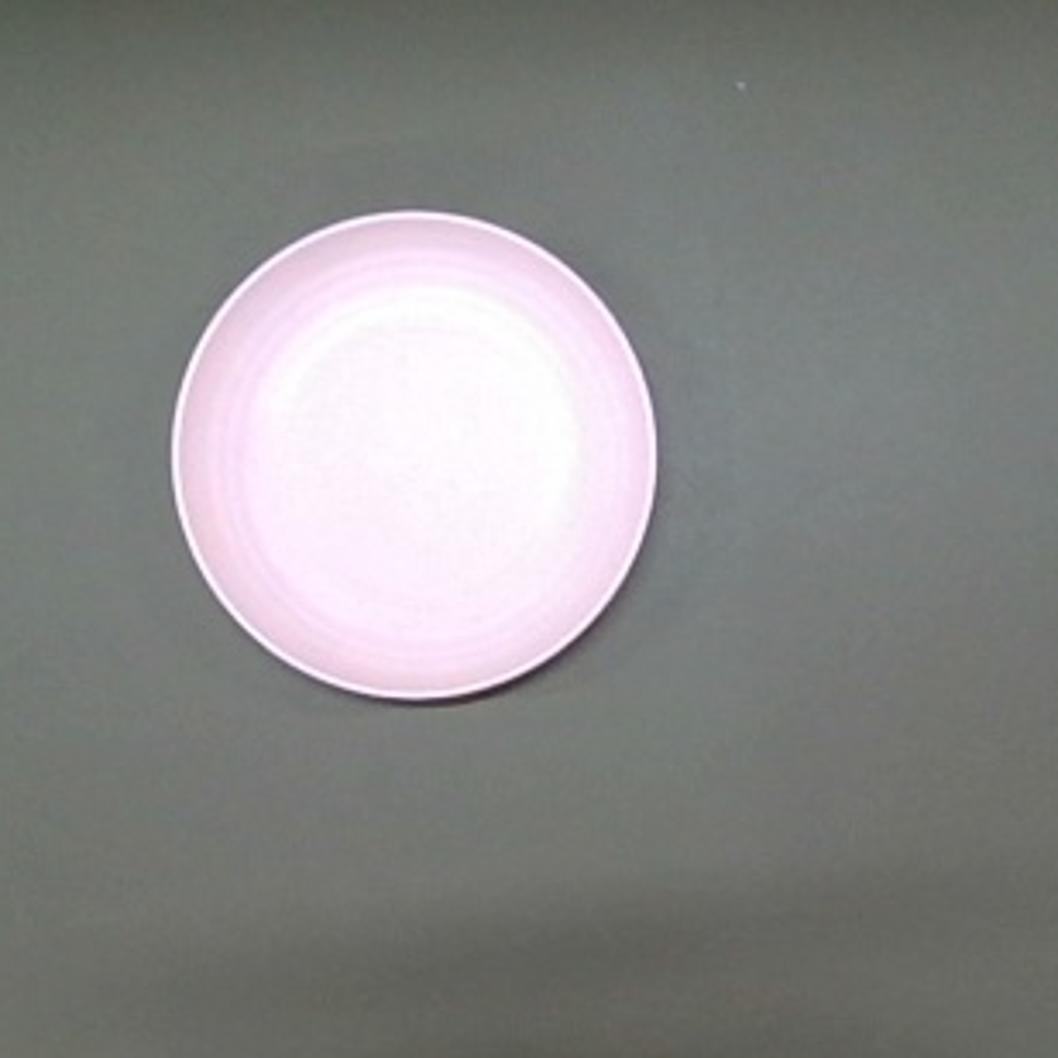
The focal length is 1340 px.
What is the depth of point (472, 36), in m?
0.560
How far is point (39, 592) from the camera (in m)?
0.571
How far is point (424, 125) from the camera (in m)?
0.562
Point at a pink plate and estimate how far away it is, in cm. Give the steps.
Position in the image: (417, 455)
Edge pixels: (242, 283), (587, 628)
Size in pixels = √((587 - 242)² + (628 - 283)²) = 488 px
Real size ≈ 19.9 cm
Distance from the camera = focal length · real size / size in pixels = 1340 · 19.9 / 488 = 54.6 cm
